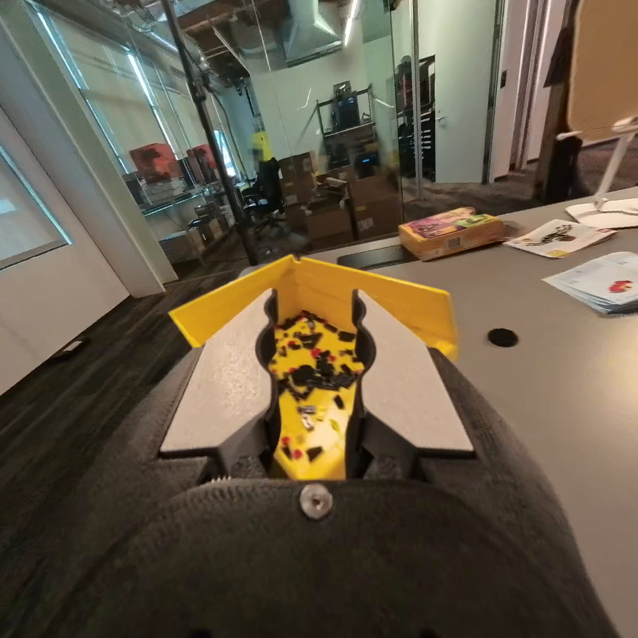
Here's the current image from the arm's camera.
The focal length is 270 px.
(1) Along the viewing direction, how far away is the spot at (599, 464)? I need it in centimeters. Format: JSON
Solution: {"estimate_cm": 20.4}
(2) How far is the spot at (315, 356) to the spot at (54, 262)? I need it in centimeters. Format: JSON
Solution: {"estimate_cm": 313.8}
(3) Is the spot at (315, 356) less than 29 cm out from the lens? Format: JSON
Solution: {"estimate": false}
